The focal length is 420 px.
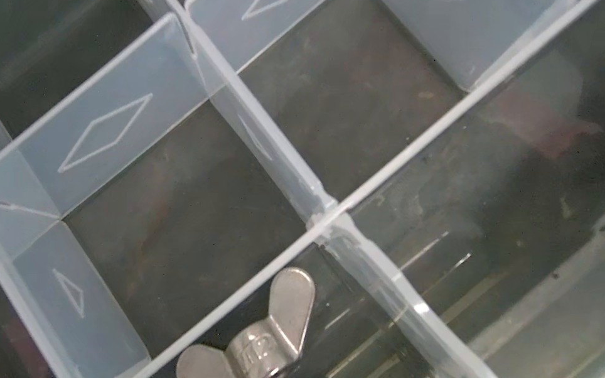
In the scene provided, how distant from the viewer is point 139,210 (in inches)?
6.00

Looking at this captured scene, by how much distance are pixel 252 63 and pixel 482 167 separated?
0.299ft

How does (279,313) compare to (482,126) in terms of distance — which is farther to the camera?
(482,126)

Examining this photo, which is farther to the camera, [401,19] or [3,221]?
[401,19]

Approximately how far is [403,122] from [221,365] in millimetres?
104

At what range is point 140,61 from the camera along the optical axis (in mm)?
109

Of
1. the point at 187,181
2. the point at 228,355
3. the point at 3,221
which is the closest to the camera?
the point at 3,221

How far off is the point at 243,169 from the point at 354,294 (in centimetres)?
5.8

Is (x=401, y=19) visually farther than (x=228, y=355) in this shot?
Yes

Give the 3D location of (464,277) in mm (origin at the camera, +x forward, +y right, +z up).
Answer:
(156, 55, -29)

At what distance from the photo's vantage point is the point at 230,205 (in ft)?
0.51

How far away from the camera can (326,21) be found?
0.17 m

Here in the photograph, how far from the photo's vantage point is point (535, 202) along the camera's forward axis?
163mm

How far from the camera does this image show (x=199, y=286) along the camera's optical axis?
0.488 feet

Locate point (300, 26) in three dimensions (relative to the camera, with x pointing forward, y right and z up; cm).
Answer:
(16.9, -0.2, 5.8)

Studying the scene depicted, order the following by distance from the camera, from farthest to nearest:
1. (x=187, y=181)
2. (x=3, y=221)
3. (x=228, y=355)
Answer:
(x=187, y=181) → (x=228, y=355) → (x=3, y=221)

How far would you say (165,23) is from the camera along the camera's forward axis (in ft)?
0.35

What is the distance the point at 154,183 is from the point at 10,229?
0.06 metres

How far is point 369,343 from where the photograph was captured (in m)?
0.15

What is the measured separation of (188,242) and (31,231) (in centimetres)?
5.3

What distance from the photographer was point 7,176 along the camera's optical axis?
0.10m

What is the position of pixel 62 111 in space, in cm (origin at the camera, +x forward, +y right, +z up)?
(10.1, -6.2, 1.9)
